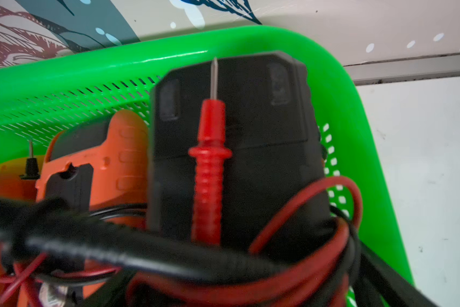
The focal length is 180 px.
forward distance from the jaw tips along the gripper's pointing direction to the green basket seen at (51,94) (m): 0.083
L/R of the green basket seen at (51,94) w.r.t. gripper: left
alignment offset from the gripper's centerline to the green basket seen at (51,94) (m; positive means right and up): [-0.165, 0.055]
